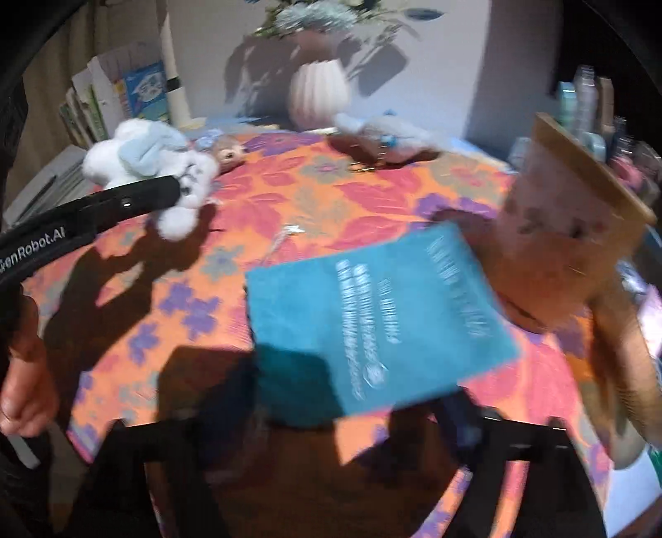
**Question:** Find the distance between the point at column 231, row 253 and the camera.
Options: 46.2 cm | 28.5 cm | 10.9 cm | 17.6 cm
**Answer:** 17.6 cm

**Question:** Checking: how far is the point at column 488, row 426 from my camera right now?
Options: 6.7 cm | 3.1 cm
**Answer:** 6.7 cm

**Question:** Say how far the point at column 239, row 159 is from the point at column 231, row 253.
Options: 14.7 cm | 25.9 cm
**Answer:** 14.7 cm

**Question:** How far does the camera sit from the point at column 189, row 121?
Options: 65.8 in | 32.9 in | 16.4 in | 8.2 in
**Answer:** 16.4 in

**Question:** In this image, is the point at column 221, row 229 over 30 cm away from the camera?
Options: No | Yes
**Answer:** No

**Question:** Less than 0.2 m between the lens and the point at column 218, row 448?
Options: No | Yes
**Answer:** Yes

